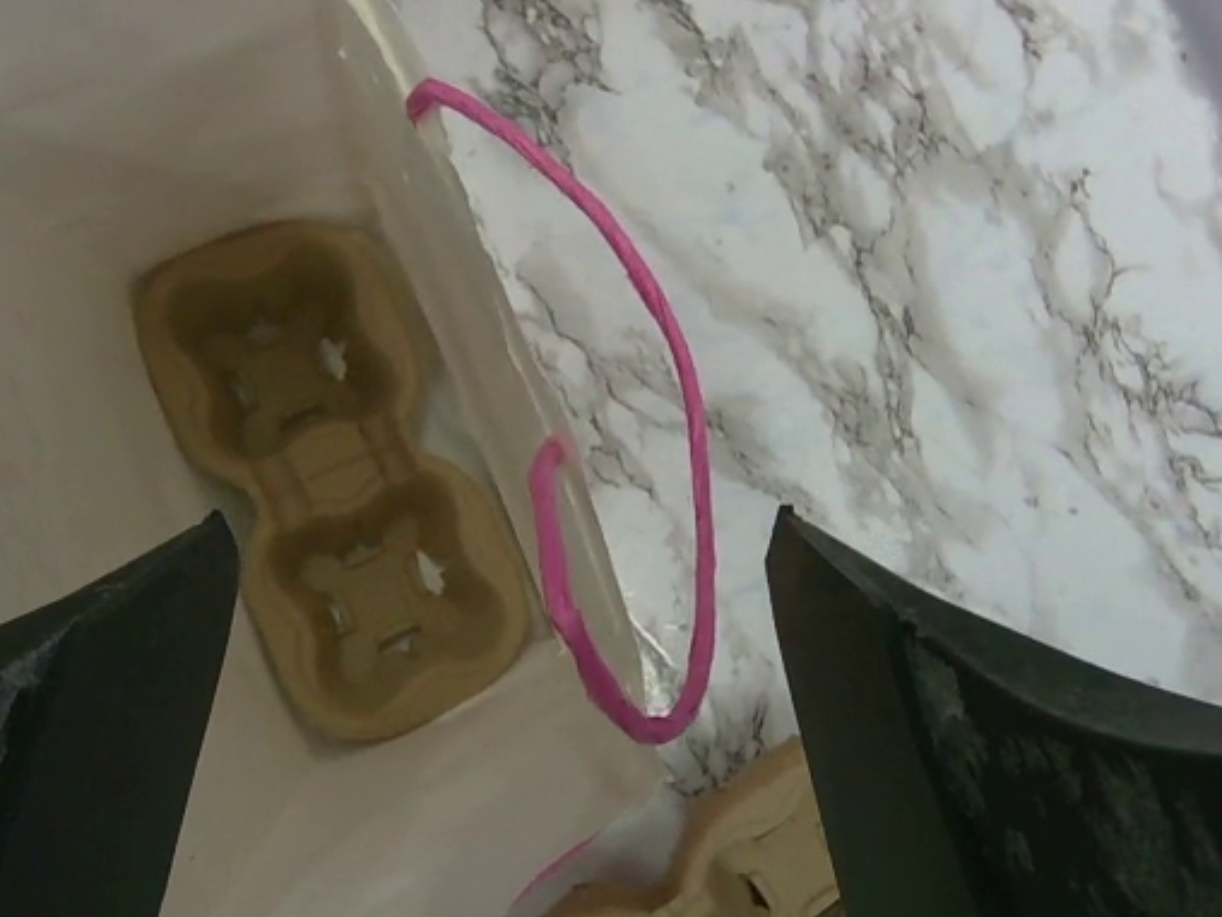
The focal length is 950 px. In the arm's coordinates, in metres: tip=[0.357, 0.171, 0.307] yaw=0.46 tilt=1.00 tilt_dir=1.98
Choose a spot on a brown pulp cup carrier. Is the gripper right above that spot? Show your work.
Brown pulp cup carrier: pixel (383, 586)
Going straight down, the gripper lands at: (482, 547)
Offset right in the picture ≈ -0.044 m
Offset up in the picture ≈ -0.016 m
Picture right, in the arm's axes = (cos(yaw), sin(yaw)) = (cos(0.46), sin(0.46)) = (0.896, 0.444)
Picture up, in the arm's axes = (-sin(yaw), cos(yaw)) = (-0.444, 0.896)
Move = offset right × picture right + offset up × picture up = -0.044 × (0.896, 0.444) + (-0.016) × (-0.444, 0.896) = (-0.032, -0.034) m
New position = tip + move = (0.357, 0.171) + (-0.032, -0.034) = (0.325, 0.137) m
Length of the move = √((-0.032)² + (-0.034)²) = 0.047 m
Lined up (within 0.02 m)? 0.047 ≥ 0.02, so no
